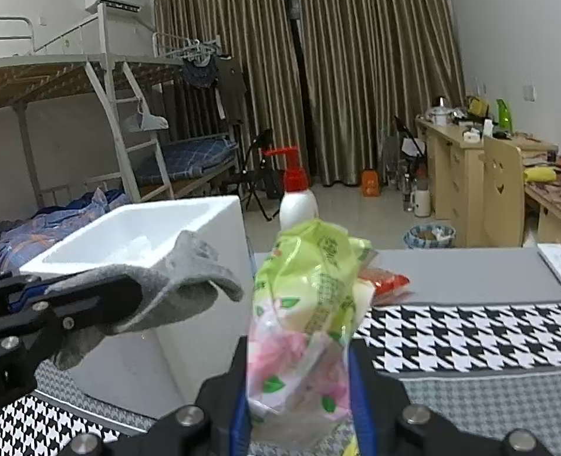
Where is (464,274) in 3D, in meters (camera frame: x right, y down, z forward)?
(0.262, 0.064, 0.464)

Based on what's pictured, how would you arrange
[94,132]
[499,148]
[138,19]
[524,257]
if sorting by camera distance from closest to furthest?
[524,257]
[499,148]
[94,132]
[138,19]

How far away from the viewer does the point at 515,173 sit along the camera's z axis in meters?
0.899

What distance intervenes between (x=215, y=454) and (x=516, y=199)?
1134mm

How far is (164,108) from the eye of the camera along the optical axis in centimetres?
405.4

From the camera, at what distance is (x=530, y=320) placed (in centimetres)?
34.2

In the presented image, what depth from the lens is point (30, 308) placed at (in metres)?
0.115

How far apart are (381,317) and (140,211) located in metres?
0.315

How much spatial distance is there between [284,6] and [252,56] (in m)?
0.686

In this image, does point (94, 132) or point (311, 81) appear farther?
point (311, 81)

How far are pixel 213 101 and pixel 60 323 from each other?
415.6 centimetres

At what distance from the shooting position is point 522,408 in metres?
0.234

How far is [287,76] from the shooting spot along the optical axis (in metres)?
3.684

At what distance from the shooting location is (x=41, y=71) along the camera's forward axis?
5.115 ft

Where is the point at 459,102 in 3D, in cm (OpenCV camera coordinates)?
(185.3, -135.0, 329.0)

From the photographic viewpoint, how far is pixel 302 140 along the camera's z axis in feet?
12.847

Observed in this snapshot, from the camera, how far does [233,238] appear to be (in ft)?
1.204

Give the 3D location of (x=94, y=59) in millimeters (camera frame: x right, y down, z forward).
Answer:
(-1096, -1000, 1741)

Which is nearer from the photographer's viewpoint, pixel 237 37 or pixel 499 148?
pixel 499 148

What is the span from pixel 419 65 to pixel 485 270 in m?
3.551

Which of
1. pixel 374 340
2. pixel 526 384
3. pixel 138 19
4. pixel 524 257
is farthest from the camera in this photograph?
pixel 138 19

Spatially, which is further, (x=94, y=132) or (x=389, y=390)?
(x=94, y=132)

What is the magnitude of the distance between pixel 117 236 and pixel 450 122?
2.779 m
